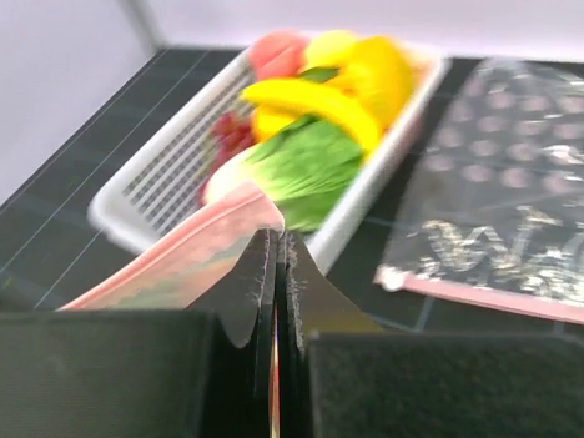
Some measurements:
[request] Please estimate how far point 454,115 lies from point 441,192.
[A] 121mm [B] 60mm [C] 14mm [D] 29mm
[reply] [A] 121mm
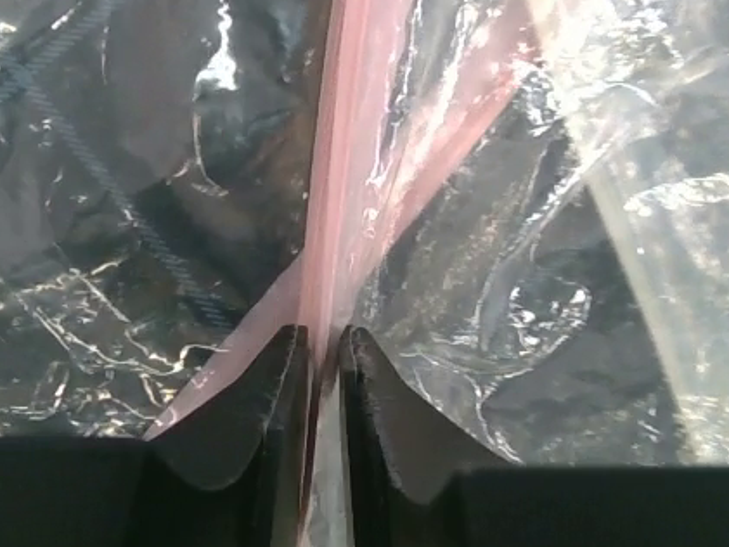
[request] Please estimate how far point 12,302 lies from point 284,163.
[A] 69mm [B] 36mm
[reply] [A] 69mm
